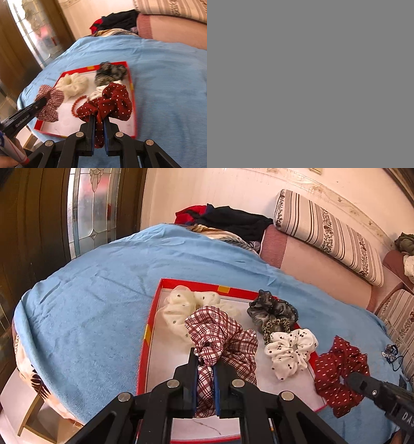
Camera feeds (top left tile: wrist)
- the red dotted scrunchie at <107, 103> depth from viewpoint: 11.5 centimeters
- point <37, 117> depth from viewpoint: 18.1 centimeters
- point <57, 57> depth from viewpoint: 67.9 centimeters
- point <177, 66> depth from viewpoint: 29.2 centimeters
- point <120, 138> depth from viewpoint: 7.2 centimeters
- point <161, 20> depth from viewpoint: 45.8 centimeters
